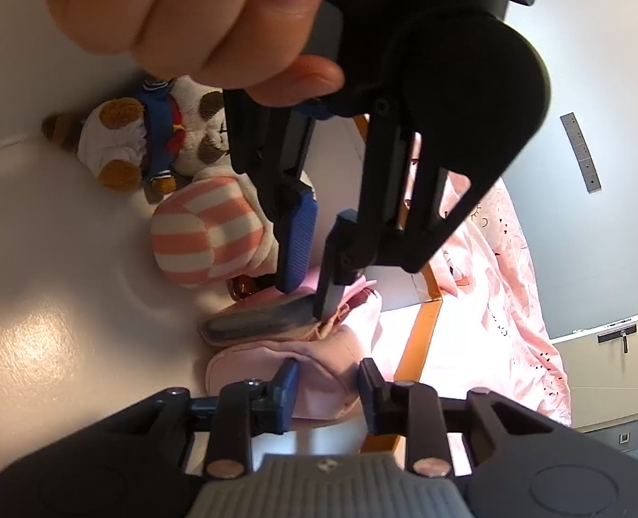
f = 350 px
[request] closest to cam between the plush toy near 147,140 and the point at 302,116? If it isn't there, say 'NOT_FOUND'.
[reply] That's the point at 302,116.
